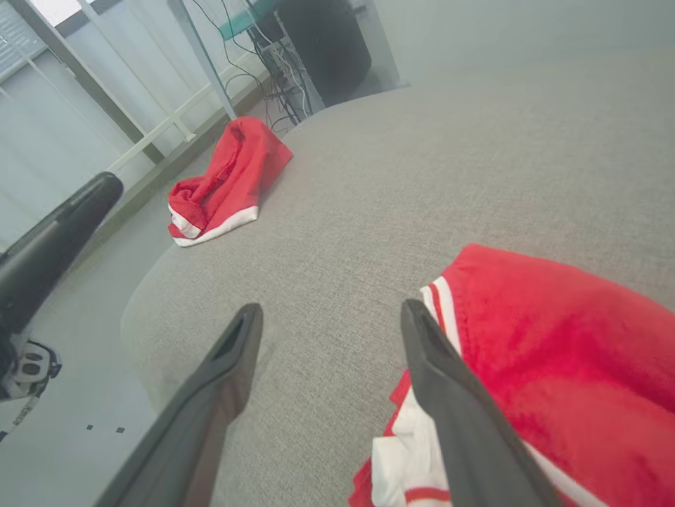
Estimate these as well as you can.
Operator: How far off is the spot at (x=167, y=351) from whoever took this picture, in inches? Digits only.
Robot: 13.2
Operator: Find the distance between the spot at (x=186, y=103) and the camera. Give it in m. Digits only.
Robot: 2.415
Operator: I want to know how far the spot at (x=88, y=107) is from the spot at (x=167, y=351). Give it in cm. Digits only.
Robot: 248.2
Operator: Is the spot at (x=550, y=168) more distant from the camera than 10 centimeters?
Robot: yes
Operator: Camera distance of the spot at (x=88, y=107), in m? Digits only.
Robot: 2.147
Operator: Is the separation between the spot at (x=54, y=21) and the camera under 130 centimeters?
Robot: no
